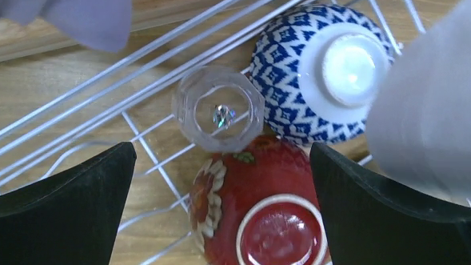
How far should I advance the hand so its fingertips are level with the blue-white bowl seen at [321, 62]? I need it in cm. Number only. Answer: 7.3
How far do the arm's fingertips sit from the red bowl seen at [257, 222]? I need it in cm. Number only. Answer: 6.6
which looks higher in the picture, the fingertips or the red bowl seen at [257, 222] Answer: the fingertips
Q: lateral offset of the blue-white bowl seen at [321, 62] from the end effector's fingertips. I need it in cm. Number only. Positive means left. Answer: -6.2
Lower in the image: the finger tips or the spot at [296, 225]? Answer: the spot at [296, 225]
